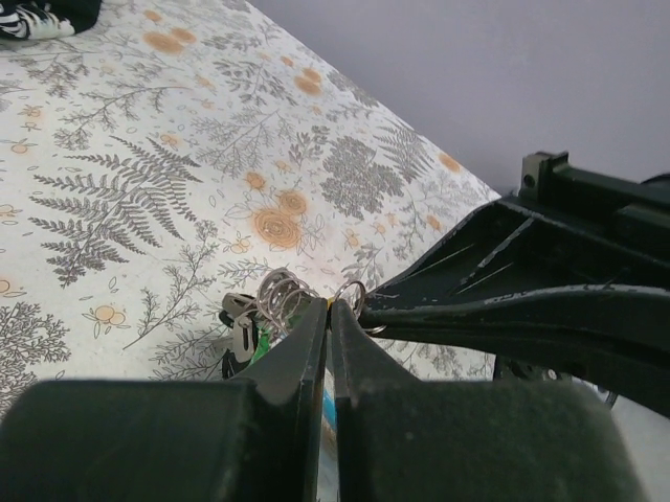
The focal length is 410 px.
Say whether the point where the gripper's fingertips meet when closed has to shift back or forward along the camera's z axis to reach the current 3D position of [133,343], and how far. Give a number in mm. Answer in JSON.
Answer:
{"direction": "forward", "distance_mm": 83}

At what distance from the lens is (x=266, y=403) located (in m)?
0.041

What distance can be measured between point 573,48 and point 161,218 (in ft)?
1.898

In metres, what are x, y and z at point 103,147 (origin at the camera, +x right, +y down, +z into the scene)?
(-0.179, -0.083, 0.308)

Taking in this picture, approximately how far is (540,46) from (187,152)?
1.661 ft

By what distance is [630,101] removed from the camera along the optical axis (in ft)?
1.847

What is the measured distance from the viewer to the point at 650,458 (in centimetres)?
39.8

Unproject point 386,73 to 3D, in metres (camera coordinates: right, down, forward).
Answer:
(0.079, -0.293, 0.650)

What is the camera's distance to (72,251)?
0.811 feet

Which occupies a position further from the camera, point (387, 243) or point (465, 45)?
point (465, 45)

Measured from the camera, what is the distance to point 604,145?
60.5 cm

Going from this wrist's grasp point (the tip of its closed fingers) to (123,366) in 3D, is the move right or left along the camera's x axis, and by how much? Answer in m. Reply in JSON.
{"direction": "left", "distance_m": 0.114}

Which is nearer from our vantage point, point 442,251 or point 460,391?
point 460,391

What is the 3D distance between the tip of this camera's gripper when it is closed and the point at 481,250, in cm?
7.4

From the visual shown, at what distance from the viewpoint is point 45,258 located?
0.236 meters

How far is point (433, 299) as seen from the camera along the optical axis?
0.511ft

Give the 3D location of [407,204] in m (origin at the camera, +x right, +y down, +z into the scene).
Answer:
(0.082, -0.061, 0.479)

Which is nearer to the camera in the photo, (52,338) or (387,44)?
(52,338)

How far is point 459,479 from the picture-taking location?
0.097 ft

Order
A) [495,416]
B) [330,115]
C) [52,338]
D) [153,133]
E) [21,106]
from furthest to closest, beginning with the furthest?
[330,115] → [153,133] → [21,106] → [52,338] → [495,416]

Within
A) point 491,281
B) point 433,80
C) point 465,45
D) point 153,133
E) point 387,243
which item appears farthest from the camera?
point 433,80

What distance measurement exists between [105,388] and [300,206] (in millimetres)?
352

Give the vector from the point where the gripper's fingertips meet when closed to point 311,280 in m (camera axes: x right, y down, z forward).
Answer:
(-0.017, 0.001, 0.181)

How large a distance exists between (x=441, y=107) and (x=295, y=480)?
67.0 centimetres

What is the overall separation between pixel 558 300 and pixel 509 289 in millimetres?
21

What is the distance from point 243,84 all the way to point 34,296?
334mm

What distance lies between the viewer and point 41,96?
310 mm
